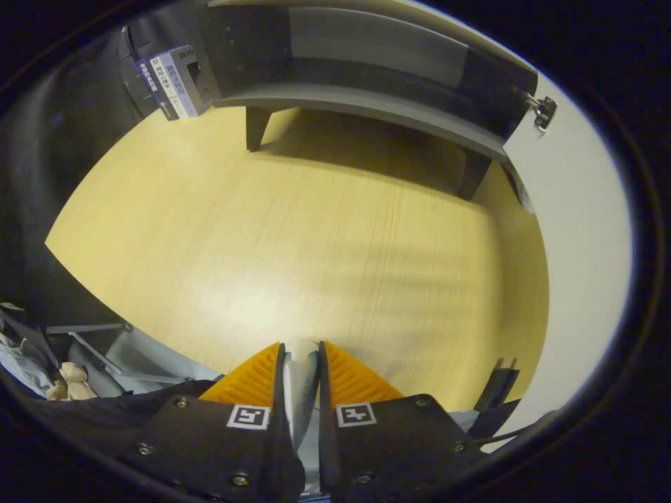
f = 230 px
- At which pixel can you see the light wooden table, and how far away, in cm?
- column 298, row 237, 24.7 cm
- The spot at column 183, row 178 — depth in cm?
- 27.5 cm.
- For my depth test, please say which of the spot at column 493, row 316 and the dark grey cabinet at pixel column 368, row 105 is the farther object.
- The spot at column 493, row 316.
